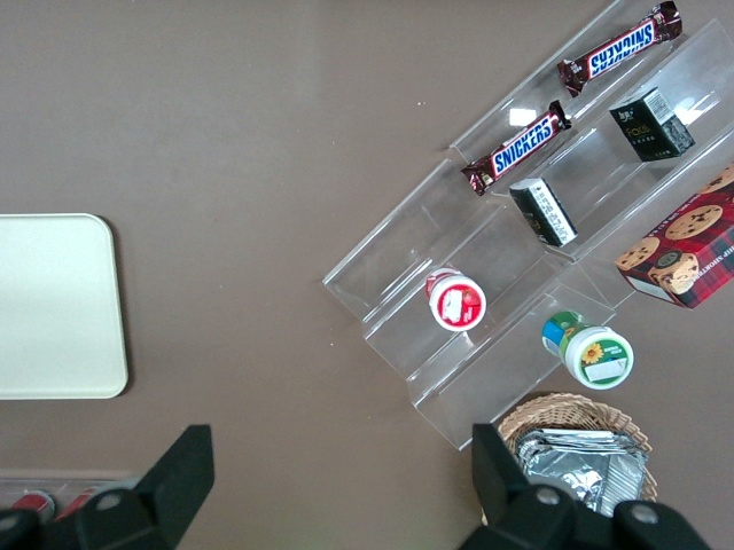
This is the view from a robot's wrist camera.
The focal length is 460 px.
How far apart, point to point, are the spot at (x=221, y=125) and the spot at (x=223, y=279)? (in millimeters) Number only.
200
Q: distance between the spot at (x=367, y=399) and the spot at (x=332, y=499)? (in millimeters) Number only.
161
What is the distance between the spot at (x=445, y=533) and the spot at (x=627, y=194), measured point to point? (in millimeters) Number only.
540
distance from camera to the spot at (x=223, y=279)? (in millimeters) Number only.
615
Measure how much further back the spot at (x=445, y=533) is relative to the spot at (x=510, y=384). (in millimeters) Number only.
145
